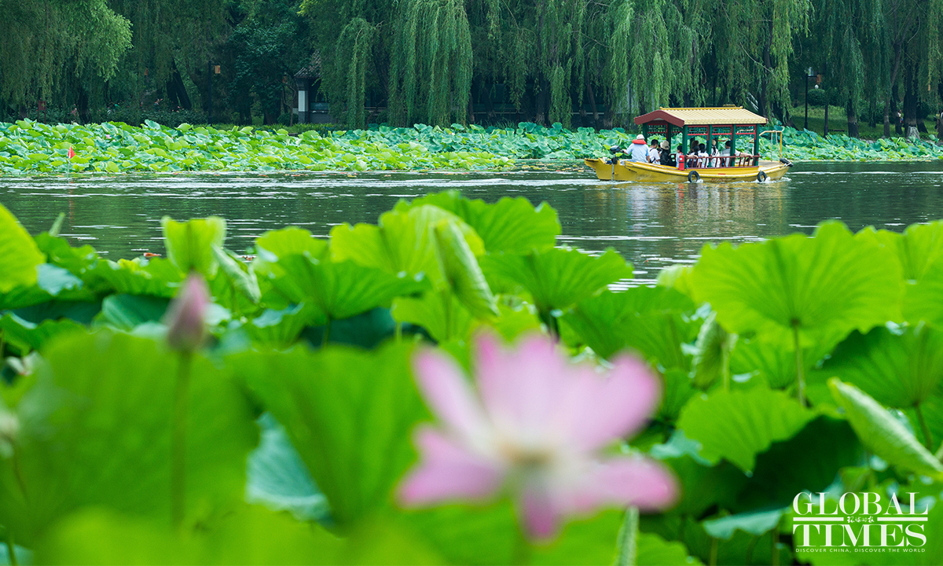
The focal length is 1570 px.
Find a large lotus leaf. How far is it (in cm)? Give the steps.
Location: (801, 284)
Opposite edges: (693, 286), (900, 282)
Size in the image = sqrt((900 - 693)^2 + (286 - 282)^2) = 207 px
Actual size: about 43.0 cm
Depth = focal length * actual size / size in the image = 1570 * 43.0 / 207 = 326.1 cm
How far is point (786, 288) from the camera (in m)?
3.248
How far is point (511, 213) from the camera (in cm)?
345.0
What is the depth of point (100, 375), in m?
3.010
